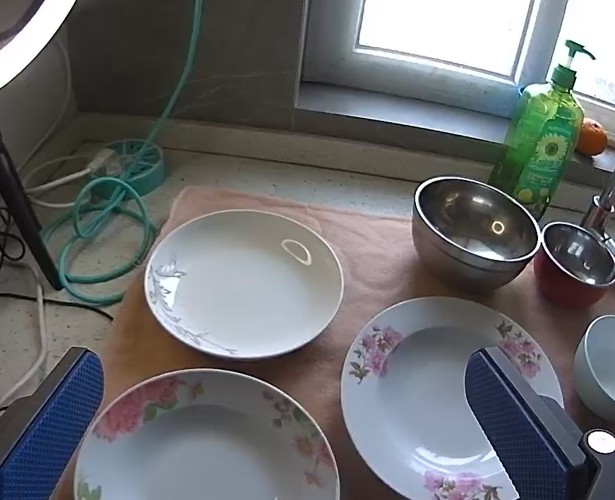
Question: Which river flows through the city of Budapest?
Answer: The Danube

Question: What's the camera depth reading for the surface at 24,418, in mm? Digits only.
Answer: 72

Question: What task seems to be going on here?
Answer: A gripper seems to be about to pick up or arrange dishes.

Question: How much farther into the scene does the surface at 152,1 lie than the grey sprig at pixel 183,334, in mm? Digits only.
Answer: 145

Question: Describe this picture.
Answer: Three white decorated plates and several bowls sit on a pinkish cloth on a counter by a window, with a green pump bottle behind them and a gripper's blue-padded fingers in front.

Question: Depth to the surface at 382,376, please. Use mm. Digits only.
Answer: 345

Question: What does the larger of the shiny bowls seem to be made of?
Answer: Stainless steel

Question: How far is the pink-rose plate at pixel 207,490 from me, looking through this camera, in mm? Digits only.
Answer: 273

